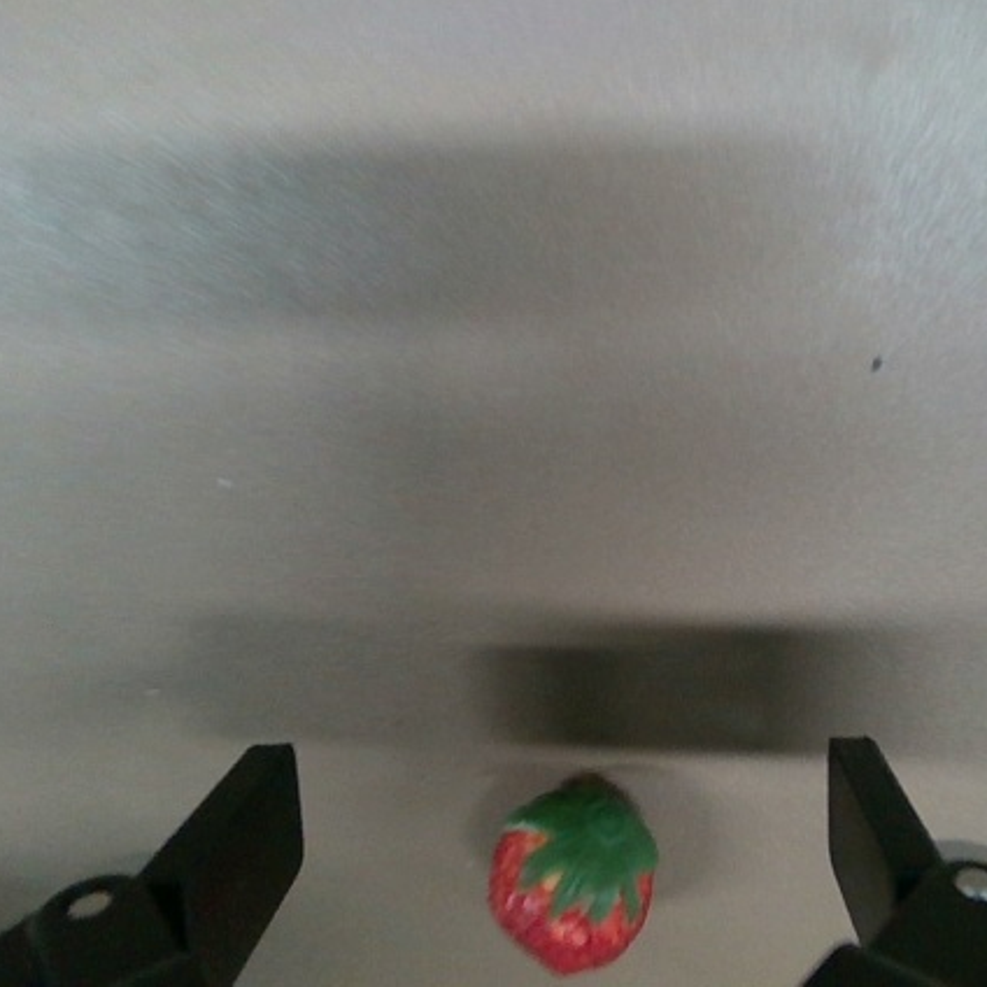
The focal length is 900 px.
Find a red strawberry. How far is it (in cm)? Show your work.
Location: (576, 853)
Endpoints: (502, 924), (648, 834)
Span in the image = sqrt((648 - 502)^2 + (924 - 834)^2) = 172 px
Real span ≈ 3.1 cm
Depth = focal length * real span / span in the image = 900 * 3.1 / 172 = 16.2 cm
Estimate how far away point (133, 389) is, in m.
0.170
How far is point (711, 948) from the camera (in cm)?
19.3
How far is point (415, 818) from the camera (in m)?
0.191
